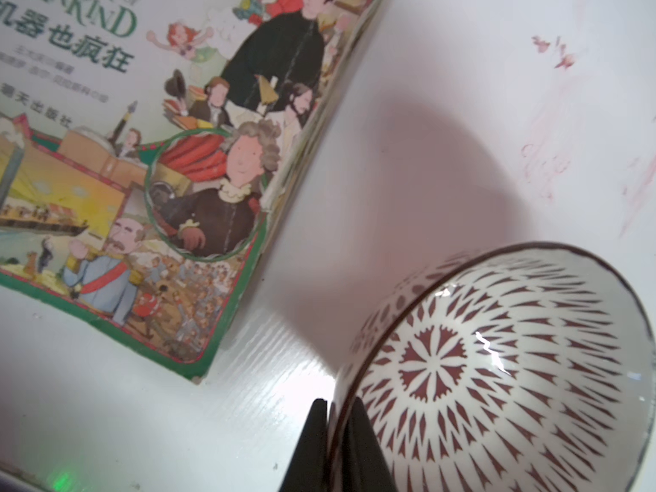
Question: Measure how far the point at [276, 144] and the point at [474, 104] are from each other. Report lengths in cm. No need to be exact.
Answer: The distance is about 9 centimetres.

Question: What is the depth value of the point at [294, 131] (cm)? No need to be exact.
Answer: Close to 11 centimetres.

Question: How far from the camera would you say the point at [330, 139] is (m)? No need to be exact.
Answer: The depth is 0.12 metres.

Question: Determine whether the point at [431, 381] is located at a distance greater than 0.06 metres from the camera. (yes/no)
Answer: Yes

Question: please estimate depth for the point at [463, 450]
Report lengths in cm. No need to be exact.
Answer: It's 12 centimetres away.

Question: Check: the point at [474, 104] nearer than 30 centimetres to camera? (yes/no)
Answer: Yes

